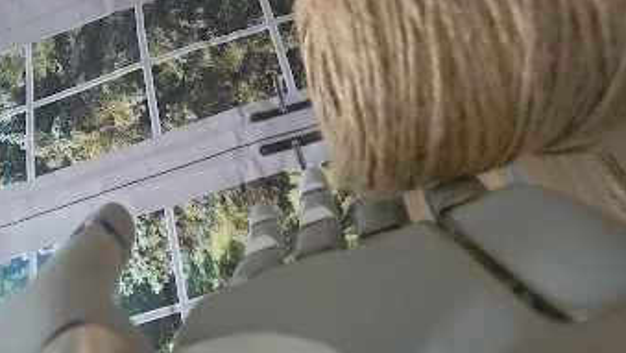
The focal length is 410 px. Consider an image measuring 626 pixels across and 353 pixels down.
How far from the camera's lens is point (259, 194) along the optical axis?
0.525 metres

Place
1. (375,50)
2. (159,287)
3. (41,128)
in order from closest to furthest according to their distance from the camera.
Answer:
(375,50) < (159,287) < (41,128)

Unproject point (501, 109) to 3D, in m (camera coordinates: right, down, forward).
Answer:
(0.042, -0.015, 0.104)

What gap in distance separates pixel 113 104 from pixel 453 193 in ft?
1.895

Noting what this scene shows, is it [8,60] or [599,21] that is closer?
[599,21]

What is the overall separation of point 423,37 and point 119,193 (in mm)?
523

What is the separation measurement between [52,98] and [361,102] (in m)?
0.644

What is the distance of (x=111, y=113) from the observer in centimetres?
56.6

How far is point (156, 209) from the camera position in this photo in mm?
521

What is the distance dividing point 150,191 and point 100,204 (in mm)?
73

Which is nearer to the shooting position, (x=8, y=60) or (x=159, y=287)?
(x=159, y=287)

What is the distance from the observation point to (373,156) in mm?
107

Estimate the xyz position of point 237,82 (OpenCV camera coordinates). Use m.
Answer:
(-0.111, -0.126, 0.577)

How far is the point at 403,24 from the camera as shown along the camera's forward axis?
9.7 centimetres

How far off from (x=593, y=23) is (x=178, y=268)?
480mm

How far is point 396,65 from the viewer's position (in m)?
0.098

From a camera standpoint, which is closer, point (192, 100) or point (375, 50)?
point (375, 50)

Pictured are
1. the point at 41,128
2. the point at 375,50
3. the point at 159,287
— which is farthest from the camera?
the point at 41,128

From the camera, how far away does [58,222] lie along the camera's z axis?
1.699 feet

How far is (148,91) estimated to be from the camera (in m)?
0.575

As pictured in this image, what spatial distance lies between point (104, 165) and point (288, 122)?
0.267 metres

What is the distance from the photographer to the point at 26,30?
2.046 ft

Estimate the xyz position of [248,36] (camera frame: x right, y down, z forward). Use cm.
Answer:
(-10.0, -19.6, 60.3)
